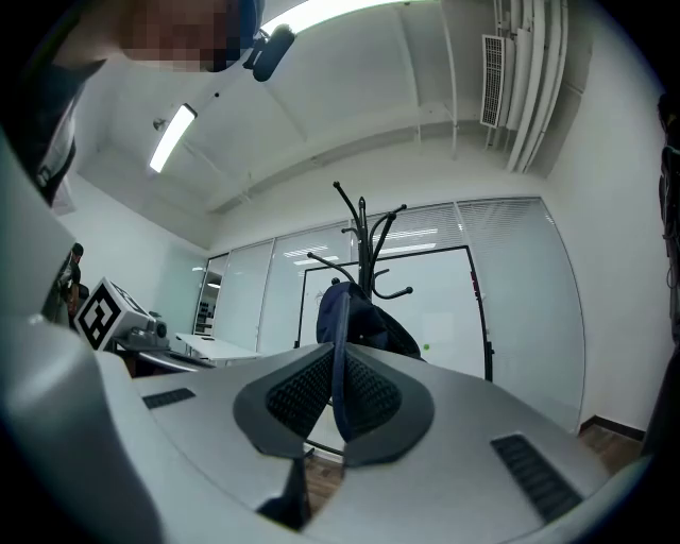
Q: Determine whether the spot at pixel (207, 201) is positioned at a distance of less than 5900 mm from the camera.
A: Yes.
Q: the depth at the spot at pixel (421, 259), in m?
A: 0.938 m.
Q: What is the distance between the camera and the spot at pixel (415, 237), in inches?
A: 55.0 in.
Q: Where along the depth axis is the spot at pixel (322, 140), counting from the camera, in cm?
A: 179.8 cm.
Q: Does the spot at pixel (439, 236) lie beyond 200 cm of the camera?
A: No.
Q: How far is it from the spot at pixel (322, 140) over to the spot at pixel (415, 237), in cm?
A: 172.8 cm.
